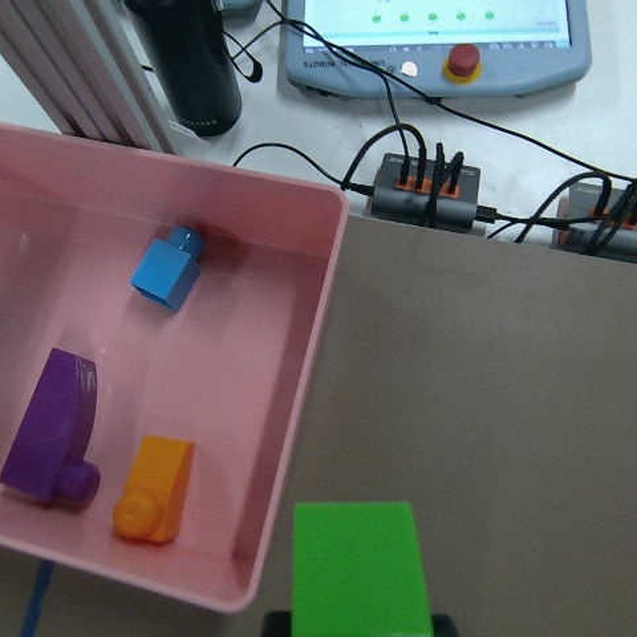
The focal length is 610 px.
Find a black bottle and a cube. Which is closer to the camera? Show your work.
Black bottle: at (194, 65), depth ≈ 53.0 cm
Cube: at (360, 568), depth ≈ 15.3 cm
Compare the depths: 15.3 < 53.0
Answer: cube
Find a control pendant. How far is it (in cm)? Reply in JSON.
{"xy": [441, 40], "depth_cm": 61.2}
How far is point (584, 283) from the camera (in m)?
0.452
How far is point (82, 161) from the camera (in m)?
0.415
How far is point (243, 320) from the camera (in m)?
0.456
